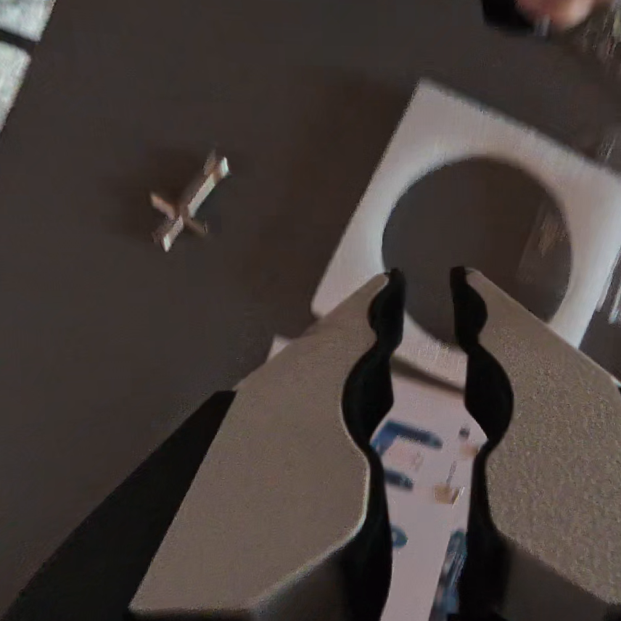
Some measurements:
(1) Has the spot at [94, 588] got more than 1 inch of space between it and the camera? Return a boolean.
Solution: True
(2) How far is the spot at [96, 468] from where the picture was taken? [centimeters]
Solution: 26.8 centimeters.
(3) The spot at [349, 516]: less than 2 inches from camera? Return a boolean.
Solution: False
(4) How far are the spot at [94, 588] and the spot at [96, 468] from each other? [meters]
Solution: 0.208 meters.
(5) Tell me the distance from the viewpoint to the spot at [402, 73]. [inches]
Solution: 11.1 inches.
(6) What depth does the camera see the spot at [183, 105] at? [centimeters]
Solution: 28.8 centimeters.
